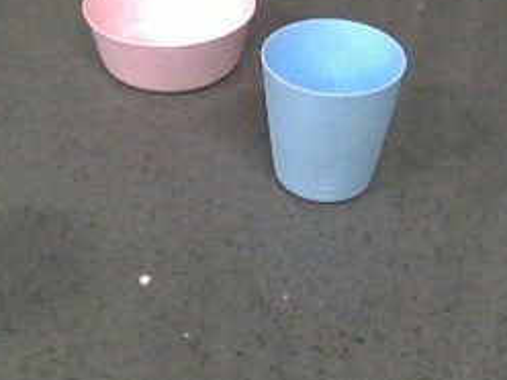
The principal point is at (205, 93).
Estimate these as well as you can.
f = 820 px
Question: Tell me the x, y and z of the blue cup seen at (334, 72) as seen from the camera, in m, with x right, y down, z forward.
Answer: [0.076, -0.012, 0.479]

